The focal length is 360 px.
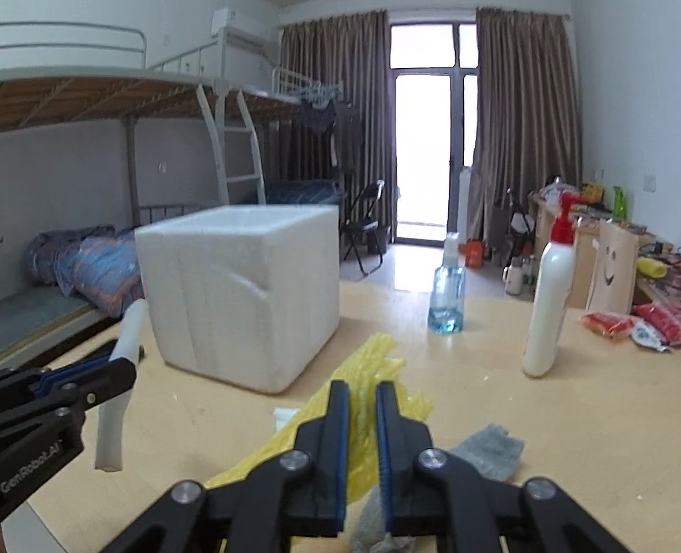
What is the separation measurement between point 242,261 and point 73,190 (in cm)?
241.6

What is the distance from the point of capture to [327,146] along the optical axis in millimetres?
3739

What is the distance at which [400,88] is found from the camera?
3476mm

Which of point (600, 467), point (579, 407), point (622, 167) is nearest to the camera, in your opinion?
point (600, 467)

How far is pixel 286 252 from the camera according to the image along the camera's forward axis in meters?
0.313

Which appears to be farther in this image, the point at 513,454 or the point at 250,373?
the point at 250,373

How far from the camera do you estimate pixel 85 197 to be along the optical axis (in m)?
1.961

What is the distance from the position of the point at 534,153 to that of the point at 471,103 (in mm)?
849

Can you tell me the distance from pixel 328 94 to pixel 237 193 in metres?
1.320

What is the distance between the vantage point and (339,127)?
329.2 centimetres

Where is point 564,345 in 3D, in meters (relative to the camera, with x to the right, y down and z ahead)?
(0.293, 0.087, 0.392)

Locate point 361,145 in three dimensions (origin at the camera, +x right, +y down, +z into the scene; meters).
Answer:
(0.209, -1.415, 3.630)

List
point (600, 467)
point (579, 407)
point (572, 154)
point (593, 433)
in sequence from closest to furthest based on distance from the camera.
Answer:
point (600, 467) → point (593, 433) → point (579, 407) → point (572, 154)

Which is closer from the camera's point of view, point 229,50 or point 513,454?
point 513,454

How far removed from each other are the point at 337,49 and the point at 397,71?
723 mm

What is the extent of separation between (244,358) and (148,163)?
9.142 ft

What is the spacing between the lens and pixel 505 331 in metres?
0.443

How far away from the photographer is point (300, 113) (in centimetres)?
302.7

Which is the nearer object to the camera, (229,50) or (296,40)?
(229,50)

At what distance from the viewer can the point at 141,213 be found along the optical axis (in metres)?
2.433

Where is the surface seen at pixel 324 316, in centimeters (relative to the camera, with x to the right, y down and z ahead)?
(-1.9, 4.6, 41.2)

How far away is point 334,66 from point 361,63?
0.322m

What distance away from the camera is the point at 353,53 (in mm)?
3379
